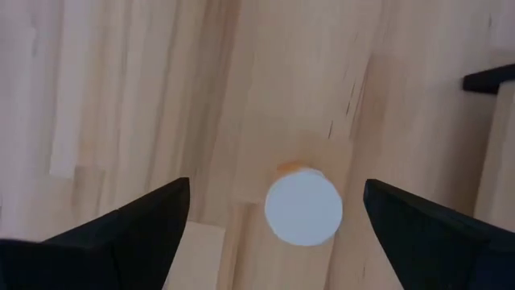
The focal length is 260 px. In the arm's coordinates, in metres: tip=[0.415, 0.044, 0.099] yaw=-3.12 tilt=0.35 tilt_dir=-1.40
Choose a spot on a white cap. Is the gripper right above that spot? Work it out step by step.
White cap: pixel (302, 205)
Where the gripper would land: (281, 180)
Gap right in the image ≈ 0.013 m
Gap up in the image ≈ -0.014 m
Image right, in the arm's axes = (cos(yaw), sin(yaw)) = (cos(-3.12), sin(-3.12)) = (-1.000, -0.022)
Image up, in the arm's axes = (-sin(yaw), cos(yaw)) = (0.022, -1.000)
Move = gap right * image right + gap up * image up = 0.013 * (-1.000, -0.022) + (-0.014) * (0.022, -1.000) = (-0.013, 0.014) m
Goal = tip + move = (0.415, 0.044) + (-0.013, 0.014) = (0.402, 0.058) m
Distance to move = sqrt((-0.013)^2 + 0.014^2) = 0.019 m
Lined up (within 0.02 m)? 0.019 < 0.02, so yes
